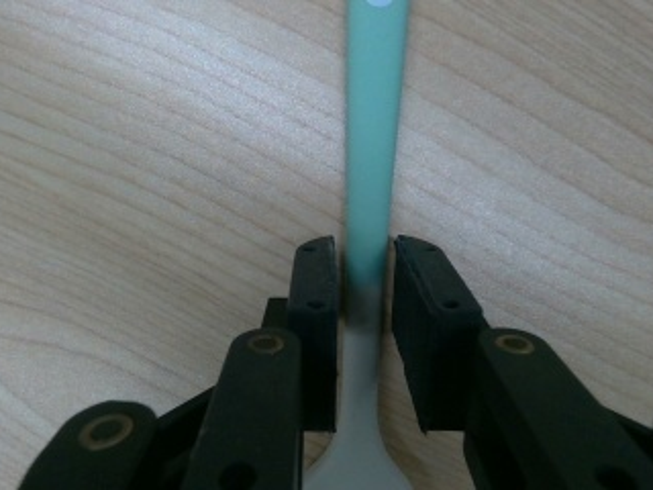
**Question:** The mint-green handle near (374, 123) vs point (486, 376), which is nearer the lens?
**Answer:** Point (486, 376)

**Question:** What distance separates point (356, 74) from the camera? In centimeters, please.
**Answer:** 10.5 centimeters

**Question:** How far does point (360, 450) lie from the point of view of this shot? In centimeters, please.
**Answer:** 10.4 centimeters

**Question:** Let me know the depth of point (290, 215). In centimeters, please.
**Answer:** 11.4 centimeters

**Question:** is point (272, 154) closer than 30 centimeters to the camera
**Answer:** Yes

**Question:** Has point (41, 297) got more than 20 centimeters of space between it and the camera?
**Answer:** No

